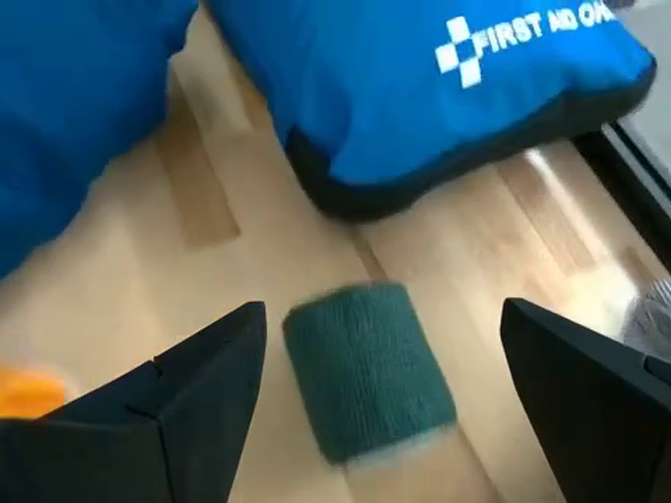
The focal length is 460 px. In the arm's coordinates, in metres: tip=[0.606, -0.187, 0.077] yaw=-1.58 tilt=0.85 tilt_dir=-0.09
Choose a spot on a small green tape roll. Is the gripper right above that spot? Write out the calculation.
Small green tape roll: at (371, 370)
Going straight down, the gripper lands at: (376, 365)
Offset right in the image ~ -0.002 m
Offset up in the image ~ -0.002 m
Image right, in the arm's axes = (cos(yaw), sin(yaw)) = (cos(-1.58), sin(-1.58)) = (-0.009, -1.000)
Image up, in the arm's axes = (-sin(yaw), cos(yaw)) = (1.000, -0.009)
Move = offset right * image right + offset up * image up = -0.002 * (-0.009, -1.000) + (-0.002) * (1.000, -0.009) = (-0.002, 0.002) m
Goal = tip + move = (0.606, -0.187) + (-0.002, 0.002) = (0.604, -0.185) m
Length of the move = sqrt((-0.002)**2 + 0.002**2) = 0.003 m
Lined up (within 0.02 m)? 0.003 < 0.02, so yes
